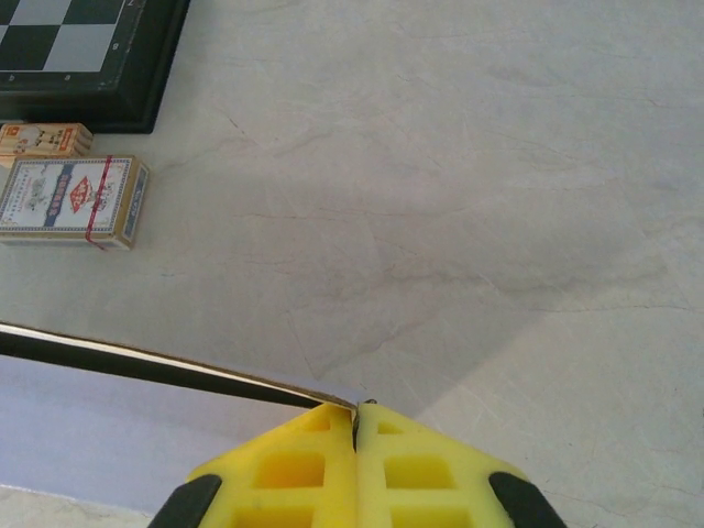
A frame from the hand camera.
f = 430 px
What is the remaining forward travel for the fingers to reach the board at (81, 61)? 24.1 centimeters
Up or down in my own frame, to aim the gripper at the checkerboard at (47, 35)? Up
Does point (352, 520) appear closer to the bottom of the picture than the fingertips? Yes
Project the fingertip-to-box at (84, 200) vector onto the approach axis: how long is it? 18.9 centimeters
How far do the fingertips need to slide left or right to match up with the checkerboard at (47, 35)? Left 20.6 centimeters
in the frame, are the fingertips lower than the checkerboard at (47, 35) Yes
